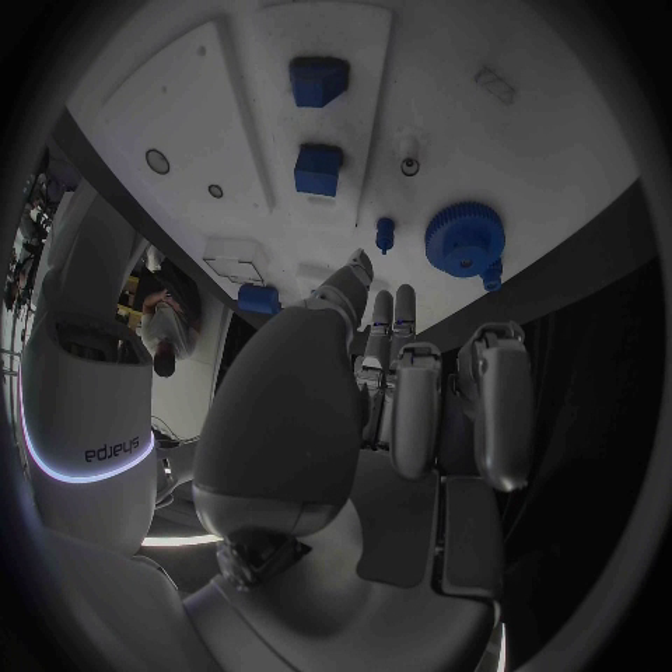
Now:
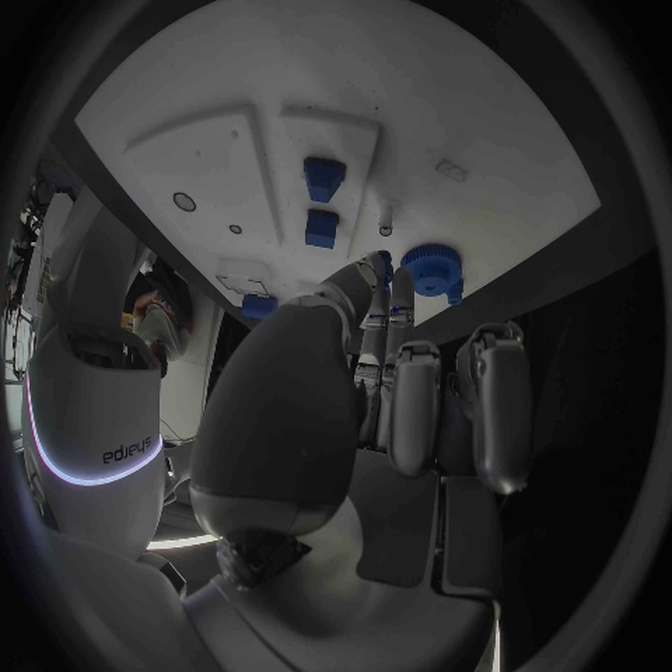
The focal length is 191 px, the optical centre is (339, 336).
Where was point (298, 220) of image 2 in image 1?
[288, 162]
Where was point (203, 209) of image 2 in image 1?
[178, 167]
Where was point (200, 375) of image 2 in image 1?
[209, 376]
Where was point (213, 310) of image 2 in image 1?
[222, 310]
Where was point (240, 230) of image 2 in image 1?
[221, 192]
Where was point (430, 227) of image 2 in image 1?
[467, 174]
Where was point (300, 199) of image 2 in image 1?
[287, 128]
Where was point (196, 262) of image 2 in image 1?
[186, 246]
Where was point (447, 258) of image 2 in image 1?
[489, 220]
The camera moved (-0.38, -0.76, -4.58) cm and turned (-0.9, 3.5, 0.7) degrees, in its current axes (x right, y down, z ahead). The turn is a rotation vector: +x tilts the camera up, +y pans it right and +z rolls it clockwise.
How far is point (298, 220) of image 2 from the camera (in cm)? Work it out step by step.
Same point in image 1: (288, 162)
Lens distortion: too large to triangulate
Depth by eye: about 13.0 cm
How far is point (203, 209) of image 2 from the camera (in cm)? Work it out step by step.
Same point in image 1: (178, 167)
Lens distortion: too large to triangulate
Depth by eye: about 11.8 cm
